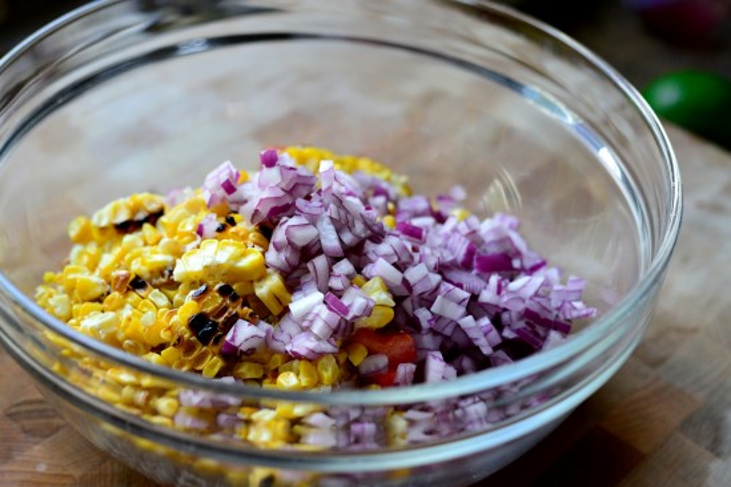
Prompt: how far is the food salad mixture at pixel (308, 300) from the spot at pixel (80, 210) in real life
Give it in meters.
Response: Straight line: 0.143m.

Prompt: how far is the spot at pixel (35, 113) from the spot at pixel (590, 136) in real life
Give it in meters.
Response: Straight line: 0.204m.

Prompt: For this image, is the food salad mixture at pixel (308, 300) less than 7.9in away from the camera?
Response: no

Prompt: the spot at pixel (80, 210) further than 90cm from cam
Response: no

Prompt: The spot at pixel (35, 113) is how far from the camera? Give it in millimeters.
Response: Looks like 531mm.

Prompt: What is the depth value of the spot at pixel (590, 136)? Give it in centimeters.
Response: About 53.9cm from the camera.

